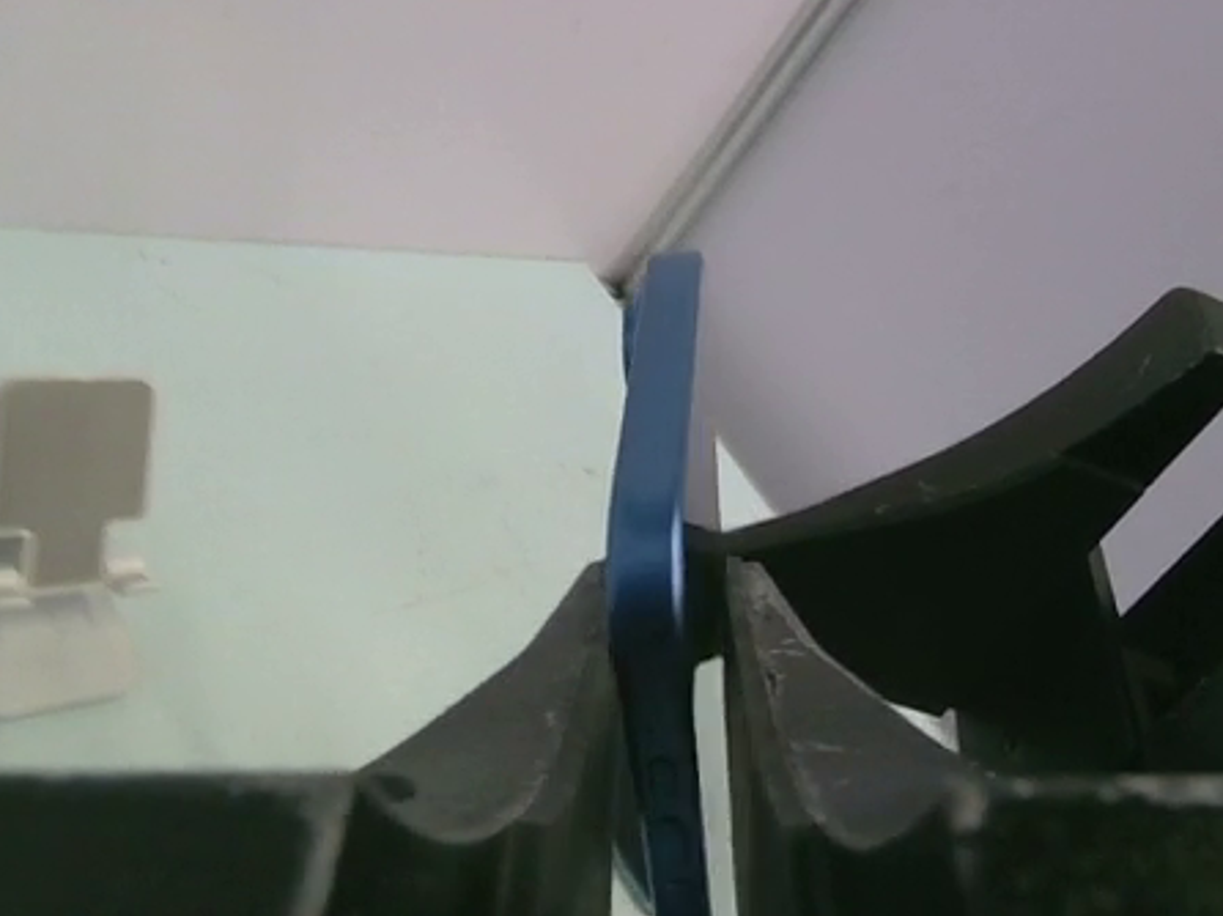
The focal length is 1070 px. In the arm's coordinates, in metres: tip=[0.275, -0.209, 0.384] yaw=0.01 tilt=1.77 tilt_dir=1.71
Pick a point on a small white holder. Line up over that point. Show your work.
Small white holder: pixel (61, 544)
Spot straight below the gripper: below the picture
Gap right in the picture ≈ -0.108 m
Gap up in the picture ≈ 0.219 m
Picture right, in the arm's axes = (cos(yaw), sin(yaw)) = (cos(0.01), sin(0.01)) = (1.000, 0.010)
Picture up, in the arm's axes = (-sin(yaw), cos(yaw)) = (-0.010, 1.000)
Move = gap right * picture right + gap up * picture up = -0.108 * (1.000, 0.010) + 0.219 * (-0.010, 1.000) = (-0.110, 0.218) m
New position = tip + move = (0.275, -0.209) + (-0.110, 0.218) = (0.165, 0.009) m
Distance to move = sqrt((-0.110)^2 + 0.218^2) = 0.244 m
Lined up already (within 0.02 m)? 0.244 >= 0.02, so no
